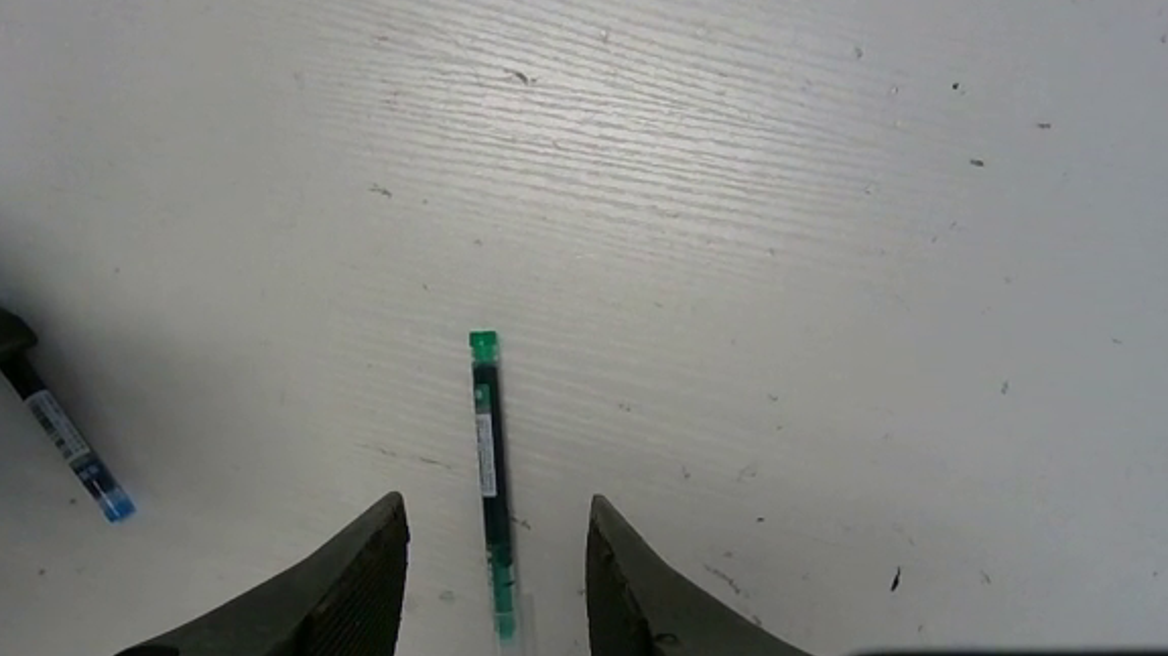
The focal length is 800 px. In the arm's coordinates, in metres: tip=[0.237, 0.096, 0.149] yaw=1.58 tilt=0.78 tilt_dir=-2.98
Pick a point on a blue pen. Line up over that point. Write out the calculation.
Blue pen: at (84, 462)
Going straight down, the gripper lands at: (570, 425)
Gap right in the image ~ -0.188 m
Gap up in the image ~ -0.018 m
Image right, in the arm's axes = (cos(yaw), sin(yaw)) = (cos(1.58), sin(1.58)) = (-0.009, 1.000)
Image up, in the arm's axes = (-sin(yaw), cos(yaw)) = (-1.000, -0.009)
Move = gap right * image right + gap up * image up = -0.188 * (-0.009, 1.000) + (-0.018) * (-1.000, -0.009) = (0.020, -0.188) m
Goal = tip + move = (0.237, 0.096) + (0.020, -0.188) = (0.257, -0.092) m
Length of the move = sqrt(0.020**2 + (-0.188)**2) = 0.189 m
Already lined up (within 0.02 m)? 0.189 >= 0.02, so no
